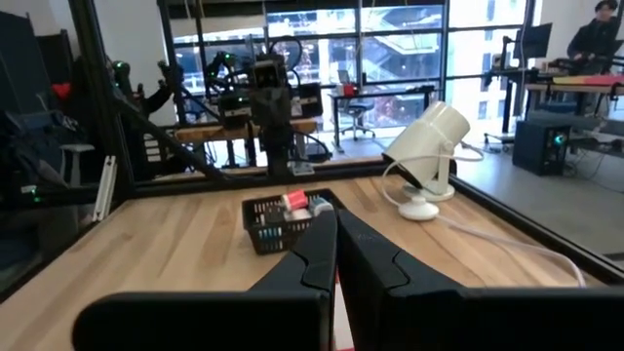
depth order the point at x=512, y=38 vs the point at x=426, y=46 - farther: the point at x=426, y=46
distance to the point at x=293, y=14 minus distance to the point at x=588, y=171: 3.4 feet
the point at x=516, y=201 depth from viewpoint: 8.2 feet
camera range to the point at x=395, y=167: 2.1 feet
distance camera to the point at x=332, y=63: 13.7 feet
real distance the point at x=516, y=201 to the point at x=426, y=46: 8.3 feet
